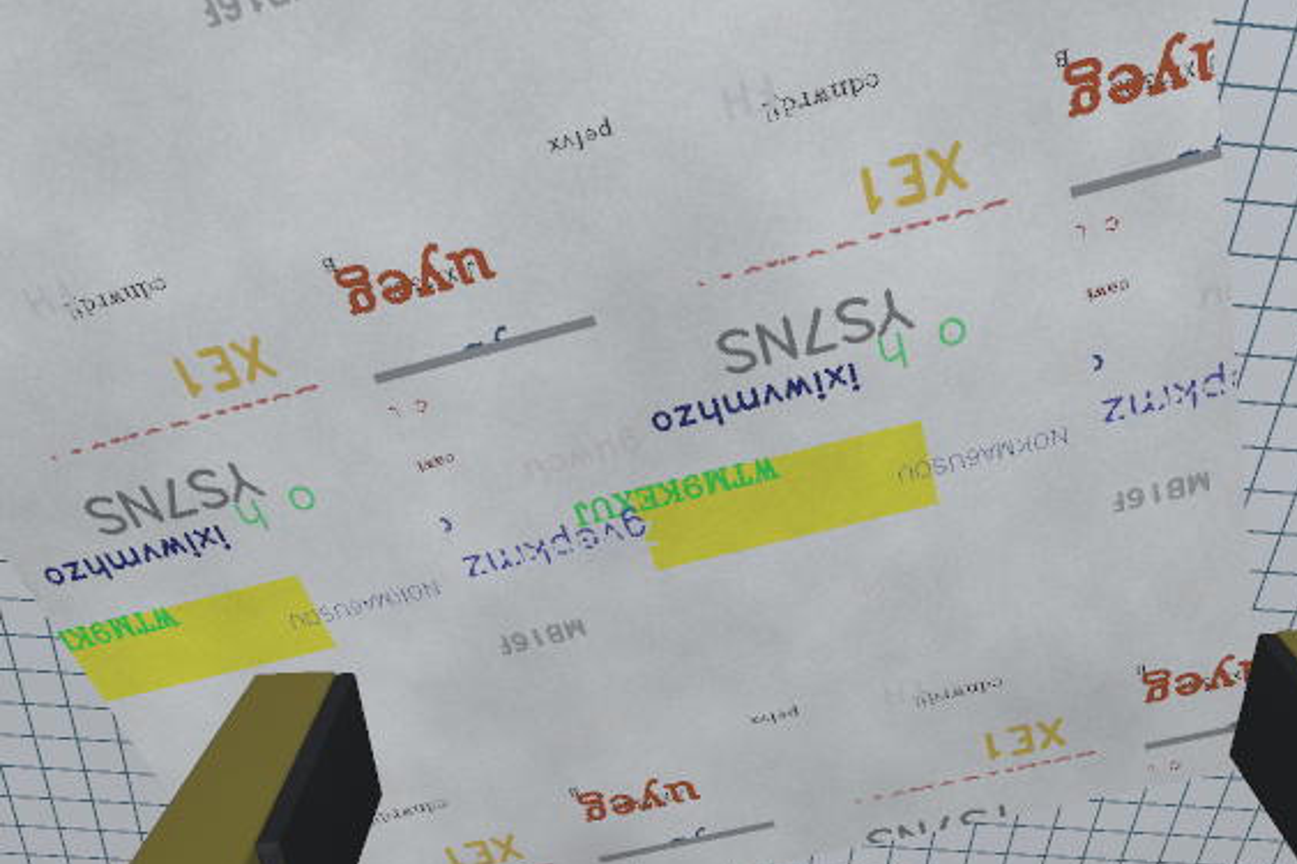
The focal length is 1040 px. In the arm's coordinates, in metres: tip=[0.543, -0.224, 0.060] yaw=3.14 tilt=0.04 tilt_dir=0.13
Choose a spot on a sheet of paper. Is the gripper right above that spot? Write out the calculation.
Sheet of paper: at (630, 353)
Going straight down, the gripper lands at: (780, 422)
Gap right in the picture ≈ -0.024 m
Gap up in the picture ≈ 0.013 m
Picture right, in the arm's axes = (cos(yaw), sin(yaw)) = (cos(3.14), sin(3.14)) = (-1.000, 0.002)
Picture up, in the arm's axes = (-sin(yaw), cos(yaw)) = (-0.002, -1.000)
Move = gap right × picture right + gap up × picture up = -0.024 × (-1.000, 0.002) + 0.013 × (-0.002, -1.000) = (0.024, -0.013) m
Target = tip + move = (0.543, -0.224) + (0.024, -0.013) = (0.567, -0.237) m
Length of the move = √(0.024² + (-0.013)²) = 0.027 m
Lined up (within 0.02 m)? 0.027 ≥ 0.02, so no
